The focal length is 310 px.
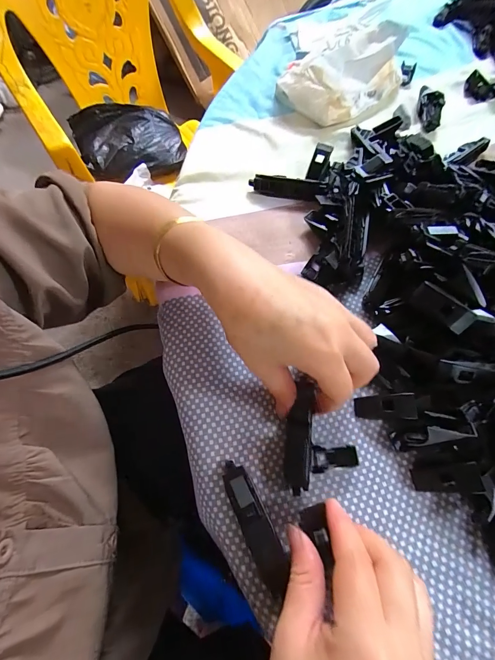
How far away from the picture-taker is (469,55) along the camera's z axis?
0.441 meters

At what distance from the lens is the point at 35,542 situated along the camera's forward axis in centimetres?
20.2

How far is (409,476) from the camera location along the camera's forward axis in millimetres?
222

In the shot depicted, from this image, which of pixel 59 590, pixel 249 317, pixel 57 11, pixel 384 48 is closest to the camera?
pixel 249 317

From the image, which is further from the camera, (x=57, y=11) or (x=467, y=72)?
(x=57, y=11)

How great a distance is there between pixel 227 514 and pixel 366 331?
0.507ft

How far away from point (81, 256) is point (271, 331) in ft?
0.572

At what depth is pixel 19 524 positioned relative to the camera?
197mm

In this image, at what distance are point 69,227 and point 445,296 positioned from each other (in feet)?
0.941

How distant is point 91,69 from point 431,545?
135.7 centimetres

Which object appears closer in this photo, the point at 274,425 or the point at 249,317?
the point at 249,317

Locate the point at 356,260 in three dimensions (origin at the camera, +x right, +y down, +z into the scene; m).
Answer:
(0.096, -0.061, 0.275)

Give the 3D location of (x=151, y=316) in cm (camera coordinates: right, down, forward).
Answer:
(-38.3, -5.6, 124.6)

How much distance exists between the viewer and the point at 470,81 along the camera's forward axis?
1.346 ft

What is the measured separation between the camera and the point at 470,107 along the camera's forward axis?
1.295 ft

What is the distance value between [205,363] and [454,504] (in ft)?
0.662

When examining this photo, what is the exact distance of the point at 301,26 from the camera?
1.506 ft

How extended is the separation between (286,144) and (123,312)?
1027mm

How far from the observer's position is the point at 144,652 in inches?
11.50

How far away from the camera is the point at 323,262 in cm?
29.0

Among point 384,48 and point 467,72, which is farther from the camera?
point 467,72

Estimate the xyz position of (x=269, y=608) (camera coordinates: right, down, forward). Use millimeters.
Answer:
(13, 170, 190)

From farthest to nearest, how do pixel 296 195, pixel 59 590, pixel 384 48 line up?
pixel 384 48
pixel 296 195
pixel 59 590
